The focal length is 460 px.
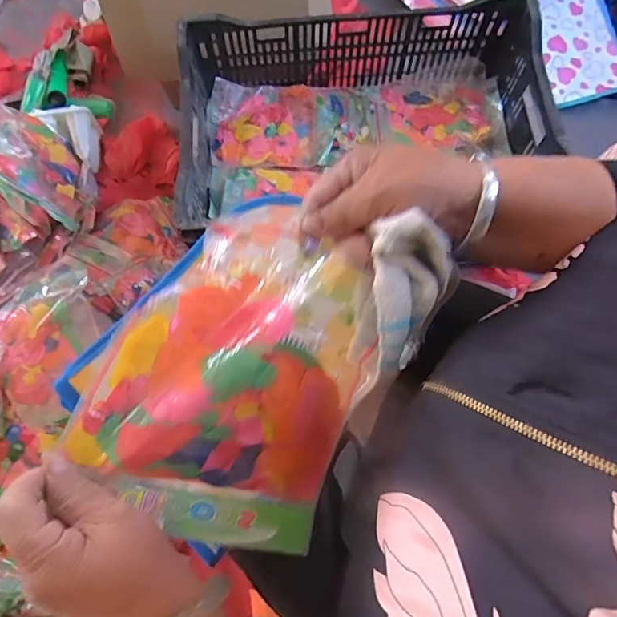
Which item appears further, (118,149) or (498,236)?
(118,149)

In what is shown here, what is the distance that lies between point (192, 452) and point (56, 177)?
2.485ft

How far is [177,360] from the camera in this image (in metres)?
0.297

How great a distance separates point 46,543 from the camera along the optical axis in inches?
9.11

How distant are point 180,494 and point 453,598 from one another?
18.2 centimetres

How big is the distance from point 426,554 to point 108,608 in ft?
0.547

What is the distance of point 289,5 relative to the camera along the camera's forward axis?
0.925 meters

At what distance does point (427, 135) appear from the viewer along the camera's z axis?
2.873ft

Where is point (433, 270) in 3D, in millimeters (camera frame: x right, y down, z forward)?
(78, -24, 292)

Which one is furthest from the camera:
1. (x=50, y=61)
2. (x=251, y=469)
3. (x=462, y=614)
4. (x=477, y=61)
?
(x=50, y=61)

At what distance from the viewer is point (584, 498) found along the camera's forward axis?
174 millimetres

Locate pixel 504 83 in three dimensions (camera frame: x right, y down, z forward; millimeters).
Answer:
(367, -421, 883)

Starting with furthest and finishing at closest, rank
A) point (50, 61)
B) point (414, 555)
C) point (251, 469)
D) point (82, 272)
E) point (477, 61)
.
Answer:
point (50, 61) → point (477, 61) → point (82, 272) → point (251, 469) → point (414, 555)

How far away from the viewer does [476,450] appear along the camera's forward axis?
206 millimetres

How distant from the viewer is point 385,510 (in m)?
0.238

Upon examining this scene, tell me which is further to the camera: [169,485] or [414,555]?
[169,485]

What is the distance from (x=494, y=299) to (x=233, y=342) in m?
0.273

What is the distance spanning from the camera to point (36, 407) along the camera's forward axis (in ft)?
2.378

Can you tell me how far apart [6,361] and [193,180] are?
42.8 cm

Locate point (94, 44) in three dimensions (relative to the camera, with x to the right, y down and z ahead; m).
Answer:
(-0.506, -0.621, 1.085)

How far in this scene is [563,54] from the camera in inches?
39.95

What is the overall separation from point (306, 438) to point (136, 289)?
0.596 metres

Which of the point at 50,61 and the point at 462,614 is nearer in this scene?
the point at 462,614
